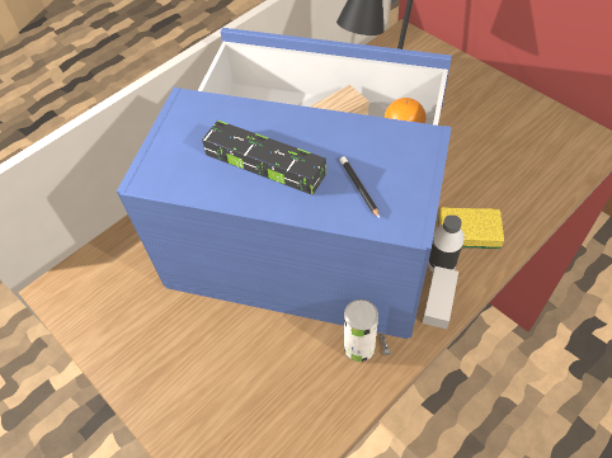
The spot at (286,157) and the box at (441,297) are 39.2 centimetres apart.
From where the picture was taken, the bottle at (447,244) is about 102.5 centimetres away.
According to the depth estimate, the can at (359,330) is 91.2 centimetres from the camera.
